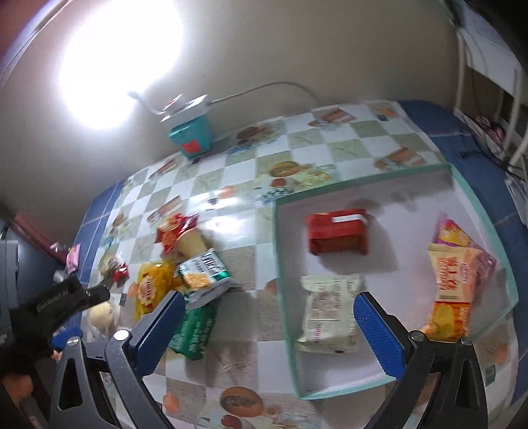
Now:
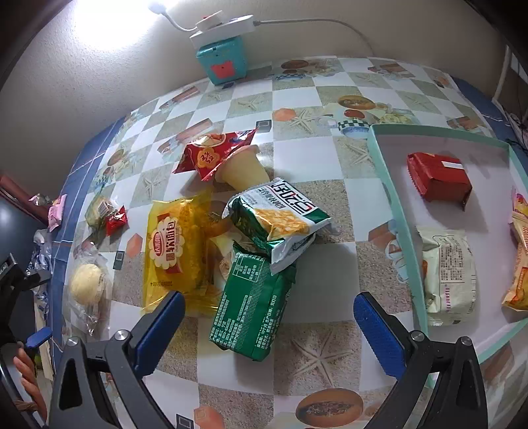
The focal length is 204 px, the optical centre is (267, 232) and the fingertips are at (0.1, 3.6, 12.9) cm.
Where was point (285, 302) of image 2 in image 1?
[208, 326]
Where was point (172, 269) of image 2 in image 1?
[149, 305]
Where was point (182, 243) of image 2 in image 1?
[154, 291]
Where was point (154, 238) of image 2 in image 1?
[141, 287]
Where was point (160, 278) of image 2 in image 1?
[144, 310]
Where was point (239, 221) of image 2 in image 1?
[184, 279]
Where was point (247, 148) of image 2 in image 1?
[191, 230]
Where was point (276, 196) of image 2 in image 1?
[201, 264]
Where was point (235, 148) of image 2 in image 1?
[184, 231]
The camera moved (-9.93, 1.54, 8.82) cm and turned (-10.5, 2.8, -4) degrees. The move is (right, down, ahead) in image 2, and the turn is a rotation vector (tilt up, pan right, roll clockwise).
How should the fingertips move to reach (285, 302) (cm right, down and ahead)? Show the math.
Match in image 1: (208, 326)
Lens distortion: too large to triangulate
Depth by eye ≈ 13.4 cm
Right of the camera ≈ 1.2 cm
Down from the camera ≈ 4.8 cm
From the fingertips = (right, down, depth) - fingertips = (1.2, 4.8, 13.4) - (0.1, 3.6, 12.9) = (1.1, 1.2, 0.5) cm
Would the fingertips close on that exact spot? maybe
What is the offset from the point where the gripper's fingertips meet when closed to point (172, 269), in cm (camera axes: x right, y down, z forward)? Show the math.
Match in image 1: (149, 305)
Lens distortion: too large to triangulate
Depth by eye ≈ 13.8 cm
Right of the camera ≈ -7.1 cm
Down from the camera ≈ 2.8 cm
From the fingertips = (right, down, depth) - fingertips = (-7.1, 2.8, 13.8) - (0.1, 3.6, 12.9) = (-7.2, -0.8, 0.9) cm
Would the fingertips close on that exact spot? no
